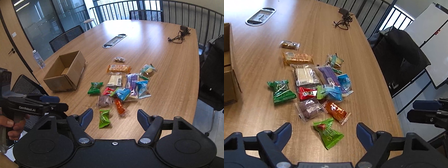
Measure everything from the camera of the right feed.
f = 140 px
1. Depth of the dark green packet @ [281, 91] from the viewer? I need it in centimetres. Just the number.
30.7
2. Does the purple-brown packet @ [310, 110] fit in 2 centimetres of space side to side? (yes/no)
no
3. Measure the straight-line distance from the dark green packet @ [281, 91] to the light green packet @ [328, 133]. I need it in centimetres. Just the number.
14.1
